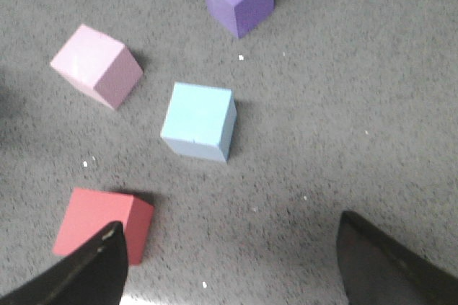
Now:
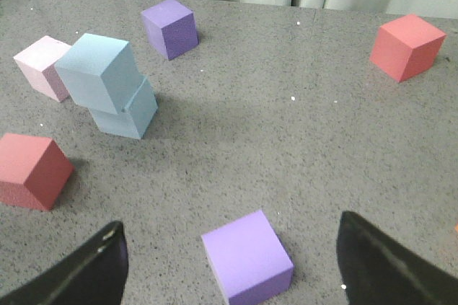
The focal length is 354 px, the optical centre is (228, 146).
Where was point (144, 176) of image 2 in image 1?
[238, 217]
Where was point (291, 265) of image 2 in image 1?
out of view
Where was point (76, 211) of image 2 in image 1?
[169, 265]
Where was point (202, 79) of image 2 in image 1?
[286, 69]
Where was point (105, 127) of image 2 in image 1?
[181, 152]
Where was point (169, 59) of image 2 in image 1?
[239, 37]
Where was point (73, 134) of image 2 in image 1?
[142, 158]
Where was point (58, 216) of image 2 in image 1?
[151, 272]
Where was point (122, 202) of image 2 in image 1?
[220, 254]
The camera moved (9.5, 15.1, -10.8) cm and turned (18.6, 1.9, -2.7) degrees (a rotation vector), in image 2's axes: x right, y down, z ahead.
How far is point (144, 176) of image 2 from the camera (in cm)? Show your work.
In image 1: (238, 217)
Lens distortion: small
Corrected for the turn = (238, 217) rotated by (-18.6, -1.9, 2.7) degrees = (220, 350)
Disparity in y = 350 - 176 = 174 px
Pixels from centre = 350 - 146 = 204 px
Depth = (focal length * move down - pixels from centre * move ahead) / disparity = (354 * 15.1 - 204 * (-10.8)) / 174 = (5345.4 - (-2203.2)) / 174 = 7548.6 / 174 = 43.4 cm
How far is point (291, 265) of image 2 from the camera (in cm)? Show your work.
In image 1: out of view, so can't triangulate
Depth ≈ 29.7 cm
